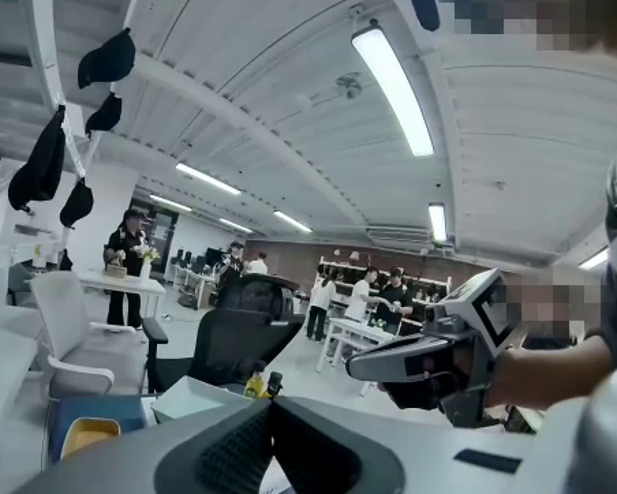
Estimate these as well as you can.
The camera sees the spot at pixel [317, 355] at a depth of 10.4ft.
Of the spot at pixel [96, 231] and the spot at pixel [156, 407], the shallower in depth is the spot at pixel [156, 407].
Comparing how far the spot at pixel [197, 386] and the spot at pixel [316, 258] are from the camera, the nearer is the spot at pixel [197, 386].
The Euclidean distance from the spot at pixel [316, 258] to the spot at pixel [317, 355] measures 7.6ft.
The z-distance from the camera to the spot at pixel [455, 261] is 12.9ft.
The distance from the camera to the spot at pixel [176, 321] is 9.2ft.
